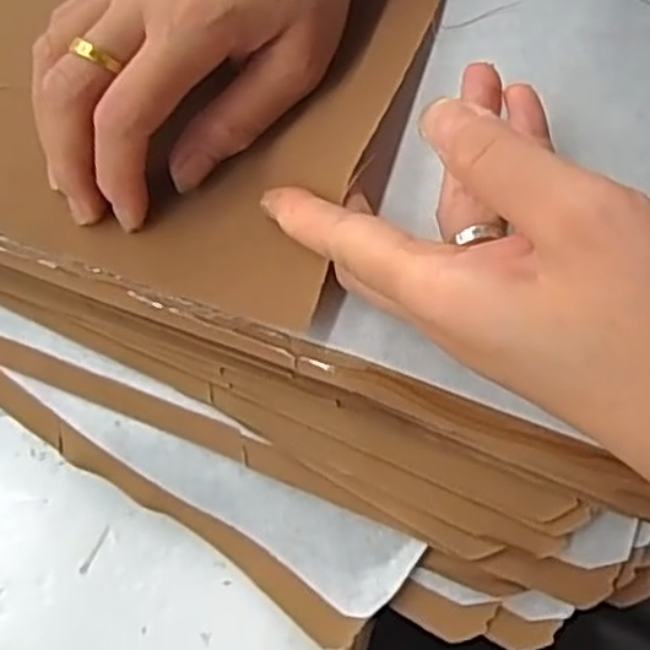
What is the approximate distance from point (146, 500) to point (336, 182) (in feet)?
0.386

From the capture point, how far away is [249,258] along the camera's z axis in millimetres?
256

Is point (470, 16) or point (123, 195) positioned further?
point (470, 16)

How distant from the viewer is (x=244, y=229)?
258mm

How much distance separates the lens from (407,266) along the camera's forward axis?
0.204m

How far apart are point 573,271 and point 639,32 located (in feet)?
0.492

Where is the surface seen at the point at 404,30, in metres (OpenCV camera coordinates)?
(0.027, -0.102, 0.270)

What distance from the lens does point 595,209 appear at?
175mm

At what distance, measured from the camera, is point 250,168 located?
0.861 feet

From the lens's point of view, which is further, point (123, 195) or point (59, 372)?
point (59, 372)

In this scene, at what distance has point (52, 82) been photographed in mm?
237

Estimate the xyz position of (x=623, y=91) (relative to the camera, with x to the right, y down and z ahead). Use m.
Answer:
(0.101, -0.079, 0.268)

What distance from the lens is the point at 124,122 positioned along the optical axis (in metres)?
0.233

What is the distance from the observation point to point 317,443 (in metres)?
0.256

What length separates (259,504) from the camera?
264mm

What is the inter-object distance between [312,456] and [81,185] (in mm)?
110

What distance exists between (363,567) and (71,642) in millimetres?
96

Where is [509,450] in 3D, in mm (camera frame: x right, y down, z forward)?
(52, 34, 241)

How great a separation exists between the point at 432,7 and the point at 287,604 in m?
0.200

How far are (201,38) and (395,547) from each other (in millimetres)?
161
